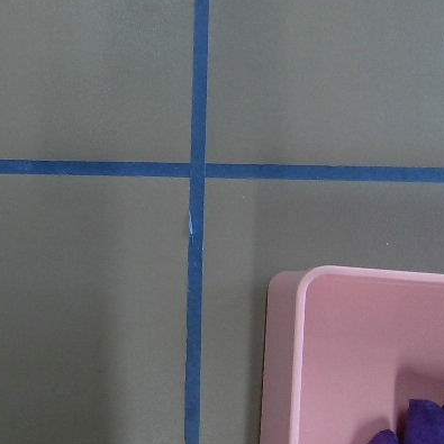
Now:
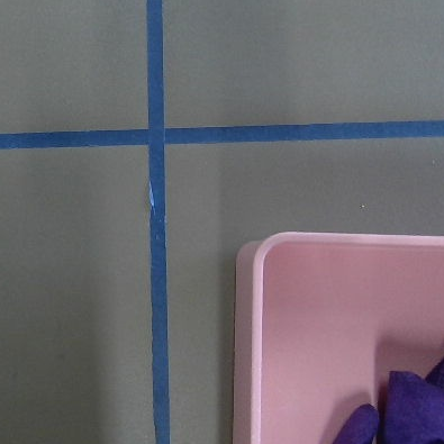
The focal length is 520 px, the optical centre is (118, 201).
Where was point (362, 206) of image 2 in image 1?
[386, 243]
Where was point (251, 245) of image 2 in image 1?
[285, 275]
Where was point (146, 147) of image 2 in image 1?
[188, 180]
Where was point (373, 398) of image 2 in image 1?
[393, 424]
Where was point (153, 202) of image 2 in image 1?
[192, 231]
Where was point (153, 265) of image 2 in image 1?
[190, 290]
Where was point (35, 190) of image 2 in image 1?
[82, 214]
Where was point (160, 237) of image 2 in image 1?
[197, 264]
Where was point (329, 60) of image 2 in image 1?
[360, 108]
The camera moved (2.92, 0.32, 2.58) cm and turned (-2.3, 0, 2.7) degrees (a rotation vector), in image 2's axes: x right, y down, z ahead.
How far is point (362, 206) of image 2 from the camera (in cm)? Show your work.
Same point in image 1: (386, 243)
Lens distortion: small
Corrected for the turn = (386, 243) rotated by (2.3, 0, -2.7) degrees = (387, 209)
Parallax in x = 387 − 362 = 25 px
Pixels from centre = 387 − 118 = 269 px
Depth = (focal length × move right − pixels from centre × move ahead) ÷ parallax = (520 × 2.92 − 269 × 2.58) ÷ 25 = (1518.4 − 694.02) ÷ 25 = 824.38 ÷ 25 = 33.0 cm
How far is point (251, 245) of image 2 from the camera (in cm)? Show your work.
Same point in image 1: (285, 275)
Lens distortion: small
Corrected for the turn = (285, 275) rotated by (2.3, 0, -2.7) degrees = (287, 246)
Parallax in x = 287 − 251 = 36 px
Pixels from centre = 287 − 118 = 169 px
Depth = (focal length × move right − pixels from centre × move ahead) ÷ parallax = (520 × 2.92 − 169 × 2.58) ÷ 36 = (1518.4 − 436.02) ÷ 36 = 1082.38 ÷ 36 = 30.1 cm
